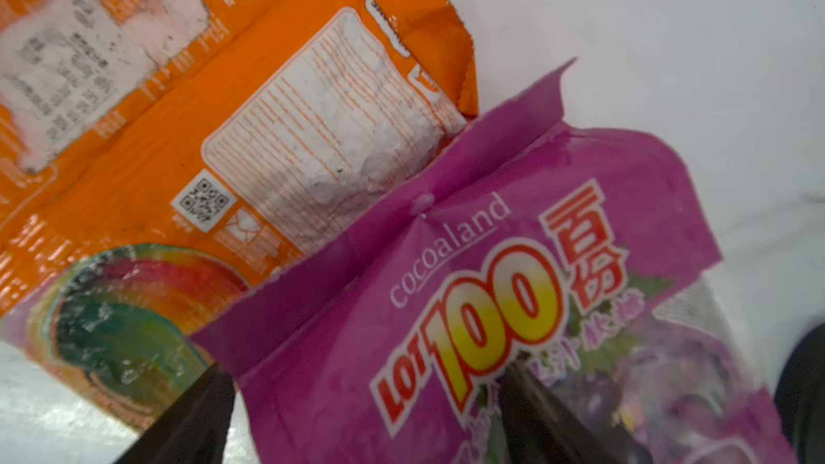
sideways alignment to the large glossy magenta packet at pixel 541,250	Right: 0.05 m
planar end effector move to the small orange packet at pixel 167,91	Left: 0.05 m, up: 0.07 m
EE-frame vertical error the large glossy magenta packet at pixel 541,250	Up: 0.03 m
